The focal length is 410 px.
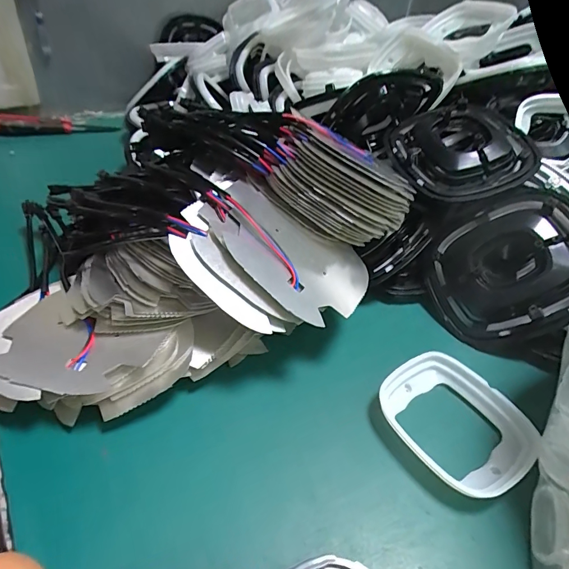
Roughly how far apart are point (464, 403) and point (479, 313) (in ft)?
0.29

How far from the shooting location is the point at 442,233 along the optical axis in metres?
0.40

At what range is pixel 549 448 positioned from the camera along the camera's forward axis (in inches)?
10.30

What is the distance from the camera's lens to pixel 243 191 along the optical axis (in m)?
0.34

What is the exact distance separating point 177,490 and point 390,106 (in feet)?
1.38

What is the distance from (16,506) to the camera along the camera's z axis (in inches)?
9.86

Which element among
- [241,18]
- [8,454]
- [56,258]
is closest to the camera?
[8,454]

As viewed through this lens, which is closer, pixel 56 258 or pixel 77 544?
pixel 77 544

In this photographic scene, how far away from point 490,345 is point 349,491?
0.19 m

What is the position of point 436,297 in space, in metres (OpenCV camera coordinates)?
(0.148, 0.012, 0.396)

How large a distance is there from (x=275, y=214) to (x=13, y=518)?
26.9 centimetres

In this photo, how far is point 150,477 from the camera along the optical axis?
0.897ft

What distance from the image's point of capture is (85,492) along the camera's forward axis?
0.26 meters

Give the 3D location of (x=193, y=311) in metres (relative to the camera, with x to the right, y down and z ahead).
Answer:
(-0.069, 0.020, 0.310)

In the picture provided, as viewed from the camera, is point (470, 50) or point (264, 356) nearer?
point (264, 356)

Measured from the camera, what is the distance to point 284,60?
21.15 inches

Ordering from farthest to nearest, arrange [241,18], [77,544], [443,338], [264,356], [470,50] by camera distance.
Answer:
1. [241,18]
2. [470,50]
3. [443,338]
4. [264,356]
5. [77,544]

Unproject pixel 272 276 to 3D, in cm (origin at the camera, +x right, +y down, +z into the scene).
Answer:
(-0.9, -0.6, 29.3)

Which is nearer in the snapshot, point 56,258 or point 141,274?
point 141,274

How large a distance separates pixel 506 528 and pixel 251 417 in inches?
7.22

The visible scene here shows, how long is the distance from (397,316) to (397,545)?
20.3cm

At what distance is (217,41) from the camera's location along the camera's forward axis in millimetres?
623

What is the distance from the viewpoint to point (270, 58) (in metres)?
0.58
